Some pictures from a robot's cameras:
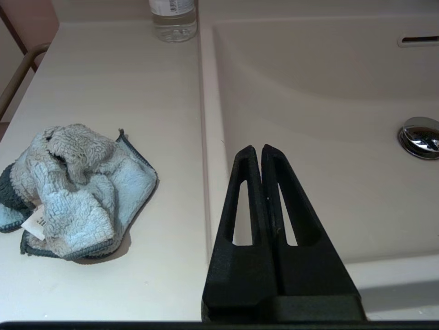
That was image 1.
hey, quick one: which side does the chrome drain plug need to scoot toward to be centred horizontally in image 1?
Left
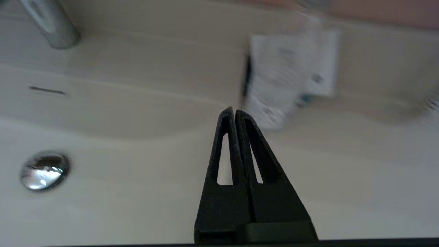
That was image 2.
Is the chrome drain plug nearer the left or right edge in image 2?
Left
